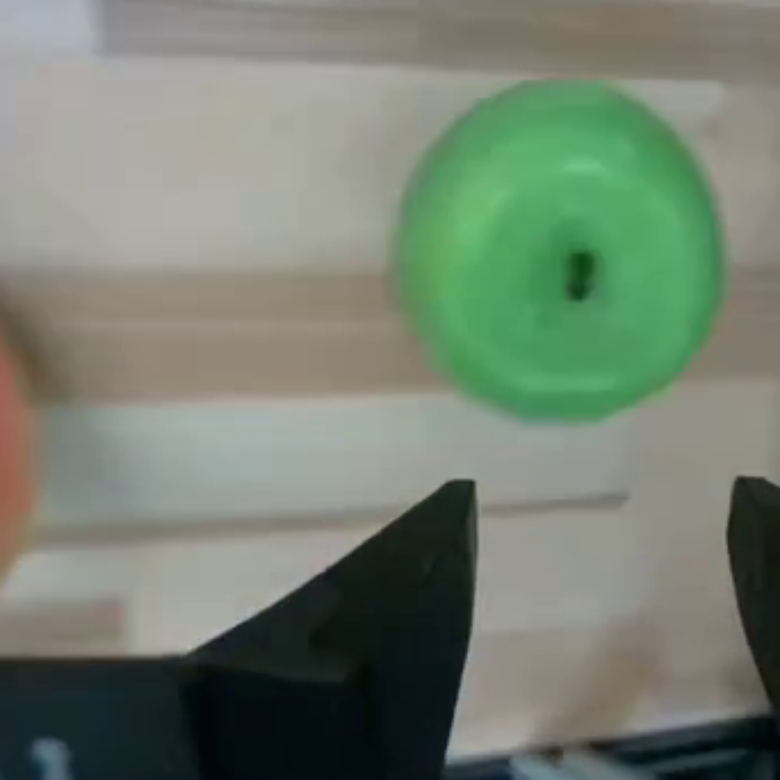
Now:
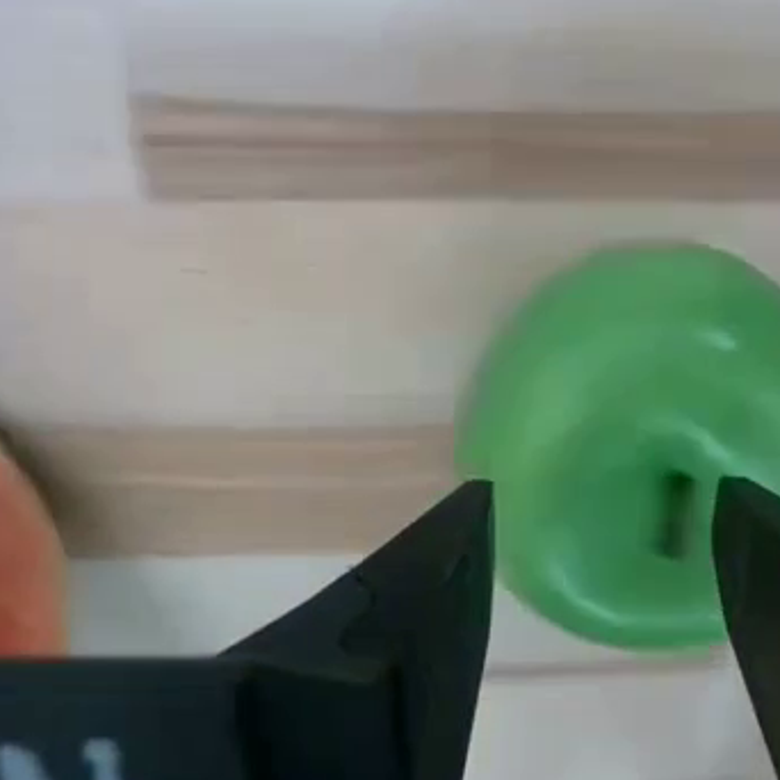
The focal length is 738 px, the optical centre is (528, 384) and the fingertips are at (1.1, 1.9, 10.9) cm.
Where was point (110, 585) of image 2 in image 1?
[72, 436]
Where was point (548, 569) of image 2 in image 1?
[478, 353]
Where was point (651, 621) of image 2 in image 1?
[575, 385]
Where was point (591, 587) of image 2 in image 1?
[516, 355]
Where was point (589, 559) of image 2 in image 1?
[512, 332]
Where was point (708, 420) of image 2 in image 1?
[607, 210]
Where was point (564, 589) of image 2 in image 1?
[494, 370]
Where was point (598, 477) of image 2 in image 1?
[519, 255]
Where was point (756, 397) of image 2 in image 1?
[645, 199]
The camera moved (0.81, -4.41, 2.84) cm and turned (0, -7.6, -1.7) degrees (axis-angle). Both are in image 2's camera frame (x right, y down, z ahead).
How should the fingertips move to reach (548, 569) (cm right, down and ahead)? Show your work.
Match in image 1: (478, 353)
Lens distortion: small
Corrected for the turn = (478, 353) rotated by (0, 7.6, 1.7) degrees = (577, 353)
Disparity in y = 353 − 569 = -216 px
Pixels from centre = 353 − 384 = -31 px
Depth = (focal length × move down − pixels from centre × move ahead) / disparity = (738 × (-4.41) − (-31) × 2.84) / (-216) = (-3254.58 − (-88.04)) / (-216) = -3166.54 / (-216) = 14.7 cm
Right of the camera = (x − centre x) × depth / focal length = (548 − 528) × 14.7 / 738 = 0.4 cm
Down from the camera = (y − centre y) × depth / focal length = (569 − 384) × 14.7 / 738 = 3.7 cm
From the fingertips = (right, down, depth) − fingertips = (0.4, 3.7, 14.7) − (1.1, 1.9, 10.9) = (-0.7, 1.8, 3.8) cm
Between the fingers? no
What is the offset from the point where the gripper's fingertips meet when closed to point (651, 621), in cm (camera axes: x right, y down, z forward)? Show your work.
Match in image 1: (575, 385)
Lens distortion: small
Corrected for the turn = (575, 385) rotated by (0, 7.6, 1.7) degrees = (675, 388)
Disparity in y = 388 − 621 = -233 px
Pixels from centre = 388 − 384 = 4 px
Depth = (focal length × move down − pixels from centre × move ahead) / disparity = (738 × (-4.41) − 4 × 2.84) / (-233) = (-3254.58 − 11.36) / (-233) = -3265.94 / (-233) = 14.0 cm
Right of the camera = (x − centre x) × depth / focal length = (651 − 528) × 14.0 / 738 = 2.3 cm
Down from the camera = (y − centre y) × depth / focal length = (621 − 384) × 14.0 / 738 = 4.5 cm
From the fingertips = (right, down, depth) − fingertips = (2.3, 4.5, 14.0) − (1.1, 1.9, 10.9) = (1.2, 2.6, 3.1) cm
Between the fingers? no
